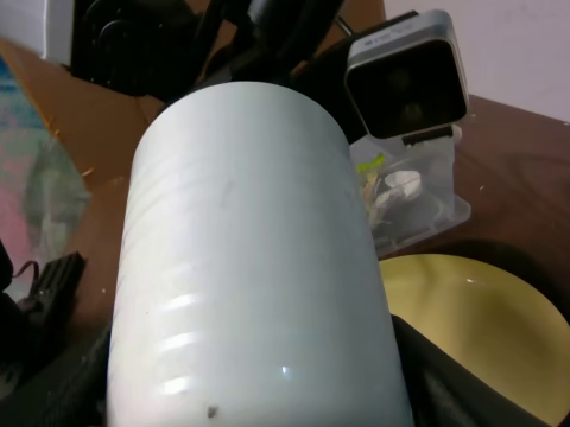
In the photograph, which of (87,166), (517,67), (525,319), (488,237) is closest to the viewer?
(525,319)

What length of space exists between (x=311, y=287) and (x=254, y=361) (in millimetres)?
18

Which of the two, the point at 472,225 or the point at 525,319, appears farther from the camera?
the point at 472,225

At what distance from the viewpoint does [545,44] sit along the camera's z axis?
538 millimetres

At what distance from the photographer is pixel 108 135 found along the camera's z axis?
3.185 feet

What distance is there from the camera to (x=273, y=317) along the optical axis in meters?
0.069

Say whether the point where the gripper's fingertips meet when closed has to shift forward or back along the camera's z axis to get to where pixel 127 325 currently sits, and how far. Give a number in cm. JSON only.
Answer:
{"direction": "back", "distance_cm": 1.9}

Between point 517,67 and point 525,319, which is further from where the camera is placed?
point 517,67

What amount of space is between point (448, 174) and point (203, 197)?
1.329 feet

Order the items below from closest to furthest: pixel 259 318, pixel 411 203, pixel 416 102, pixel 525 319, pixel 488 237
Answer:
1. pixel 259 318
2. pixel 416 102
3. pixel 525 319
4. pixel 488 237
5. pixel 411 203

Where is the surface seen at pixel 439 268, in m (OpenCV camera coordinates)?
(0.143, 0.052, 0.376)

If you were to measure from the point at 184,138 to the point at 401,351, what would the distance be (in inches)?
2.91

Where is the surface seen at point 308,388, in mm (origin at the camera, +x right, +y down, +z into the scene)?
(4, 29, 64)

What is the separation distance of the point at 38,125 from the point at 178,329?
1.265 meters

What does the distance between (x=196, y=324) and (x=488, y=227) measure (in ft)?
1.430

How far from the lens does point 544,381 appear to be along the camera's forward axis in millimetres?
276

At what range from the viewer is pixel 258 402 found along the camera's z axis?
0.200 ft

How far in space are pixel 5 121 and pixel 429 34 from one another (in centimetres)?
124.6

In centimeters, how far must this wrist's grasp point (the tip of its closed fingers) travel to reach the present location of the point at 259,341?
3.2

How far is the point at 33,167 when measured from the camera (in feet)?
3.578

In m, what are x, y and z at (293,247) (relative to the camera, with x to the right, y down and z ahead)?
(0.002, 0.007, 0.079)

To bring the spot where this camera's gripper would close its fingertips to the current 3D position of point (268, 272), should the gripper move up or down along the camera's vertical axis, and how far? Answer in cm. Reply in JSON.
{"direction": "up", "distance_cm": 2.3}

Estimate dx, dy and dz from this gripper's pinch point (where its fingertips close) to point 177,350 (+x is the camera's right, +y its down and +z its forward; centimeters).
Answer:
(-0.9, -1.0, -2.9)

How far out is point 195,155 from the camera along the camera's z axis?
9.0cm

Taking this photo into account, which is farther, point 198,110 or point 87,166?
point 87,166

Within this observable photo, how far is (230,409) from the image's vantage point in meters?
0.060

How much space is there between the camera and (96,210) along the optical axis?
0.871 metres
